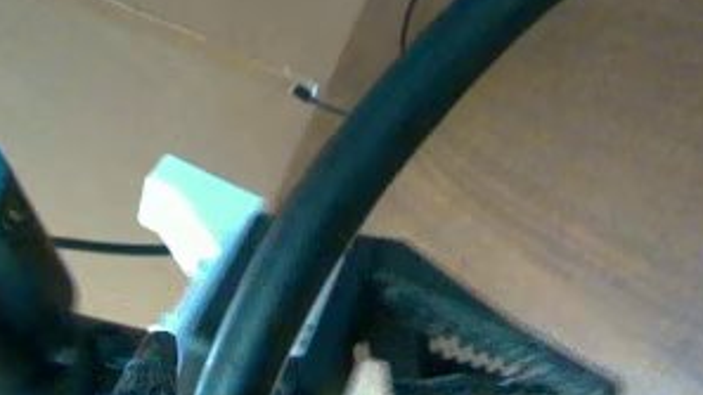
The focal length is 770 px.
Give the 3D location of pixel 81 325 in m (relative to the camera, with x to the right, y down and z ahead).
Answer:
(-0.092, 0.044, 0.258)

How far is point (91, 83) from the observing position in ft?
3.00

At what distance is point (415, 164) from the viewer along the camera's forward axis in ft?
2.36

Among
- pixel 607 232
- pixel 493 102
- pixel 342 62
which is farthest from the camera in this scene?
pixel 342 62

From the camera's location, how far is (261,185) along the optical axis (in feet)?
3.33

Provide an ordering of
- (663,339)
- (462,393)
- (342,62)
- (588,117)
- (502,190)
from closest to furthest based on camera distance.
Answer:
1. (462,393)
2. (663,339)
3. (588,117)
4. (502,190)
5. (342,62)

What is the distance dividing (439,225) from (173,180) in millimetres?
476

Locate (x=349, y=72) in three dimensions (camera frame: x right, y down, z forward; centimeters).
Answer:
(-0.5, -15.4, 94.6)

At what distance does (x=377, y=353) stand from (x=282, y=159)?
756 mm

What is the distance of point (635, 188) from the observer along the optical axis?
1.576 feet

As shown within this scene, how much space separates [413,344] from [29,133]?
0.78 meters

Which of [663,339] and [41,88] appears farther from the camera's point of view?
[41,88]

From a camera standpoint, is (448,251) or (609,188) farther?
(448,251)

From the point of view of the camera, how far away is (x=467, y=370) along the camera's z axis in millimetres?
269

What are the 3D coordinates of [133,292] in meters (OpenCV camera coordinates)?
(-0.288, 0.126, 1.006)

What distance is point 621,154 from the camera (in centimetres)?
49.9

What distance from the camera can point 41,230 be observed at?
23.3cm

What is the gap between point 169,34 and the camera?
924mm

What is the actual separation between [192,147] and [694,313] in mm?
678

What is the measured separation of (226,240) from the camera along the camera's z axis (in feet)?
0.57

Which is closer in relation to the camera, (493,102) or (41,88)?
(493,102)

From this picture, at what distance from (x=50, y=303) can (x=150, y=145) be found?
75.4cm

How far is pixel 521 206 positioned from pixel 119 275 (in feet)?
1.99
